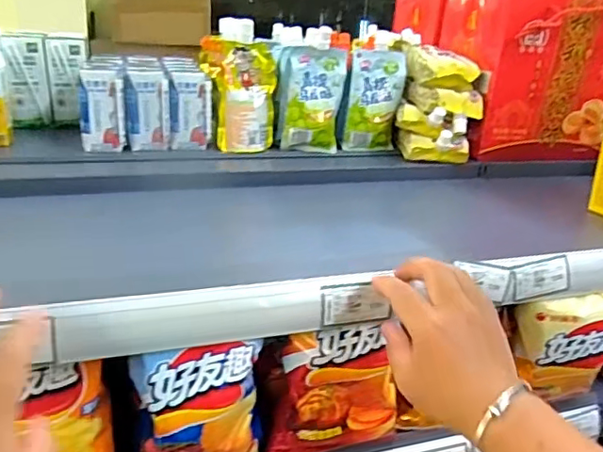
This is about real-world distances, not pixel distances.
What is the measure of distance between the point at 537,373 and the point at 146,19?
6.986 ft

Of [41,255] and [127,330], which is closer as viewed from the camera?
[127,330]

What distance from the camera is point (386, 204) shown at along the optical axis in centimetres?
83.2

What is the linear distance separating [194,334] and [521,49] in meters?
0.621

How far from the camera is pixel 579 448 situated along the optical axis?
327 mm

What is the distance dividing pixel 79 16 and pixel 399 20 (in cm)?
144.5

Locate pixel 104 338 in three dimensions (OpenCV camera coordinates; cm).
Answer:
(-14.3, 8.1, 40.2)

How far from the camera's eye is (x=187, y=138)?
75.7 cm

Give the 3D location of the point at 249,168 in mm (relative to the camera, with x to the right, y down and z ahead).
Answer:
(-74, -82, 785)

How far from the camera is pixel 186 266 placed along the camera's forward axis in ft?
2.874

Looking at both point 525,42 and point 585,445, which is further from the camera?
point 525,42

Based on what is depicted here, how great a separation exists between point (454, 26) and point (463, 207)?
0.974 feet

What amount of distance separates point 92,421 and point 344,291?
0.223 m

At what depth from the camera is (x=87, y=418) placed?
43.1 cm

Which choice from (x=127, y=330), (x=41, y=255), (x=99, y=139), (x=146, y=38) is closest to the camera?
(x=127, y=330)

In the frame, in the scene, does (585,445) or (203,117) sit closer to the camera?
(585,445)

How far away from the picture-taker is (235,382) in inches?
17.17

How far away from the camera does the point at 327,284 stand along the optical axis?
1.463 feet

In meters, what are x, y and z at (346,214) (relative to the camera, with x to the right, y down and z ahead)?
(0.068, -0.018, 0.847)

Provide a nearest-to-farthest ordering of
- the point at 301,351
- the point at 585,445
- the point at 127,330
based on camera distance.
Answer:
the point at 585,445 → the point at 127,330 → the point at 301,351

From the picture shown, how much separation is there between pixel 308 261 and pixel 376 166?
7.29 inches

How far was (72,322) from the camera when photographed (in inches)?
15.23

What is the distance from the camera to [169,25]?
2.258m
